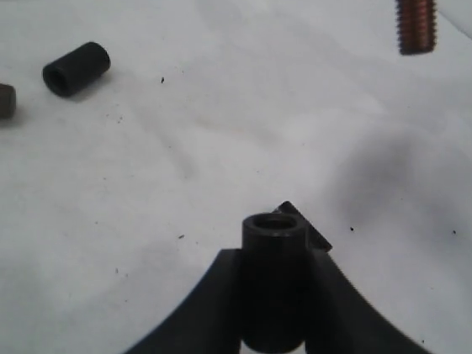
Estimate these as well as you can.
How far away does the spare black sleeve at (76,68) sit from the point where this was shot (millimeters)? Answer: About 216 mm.
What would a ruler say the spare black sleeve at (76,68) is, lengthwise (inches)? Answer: About 1.5 in.
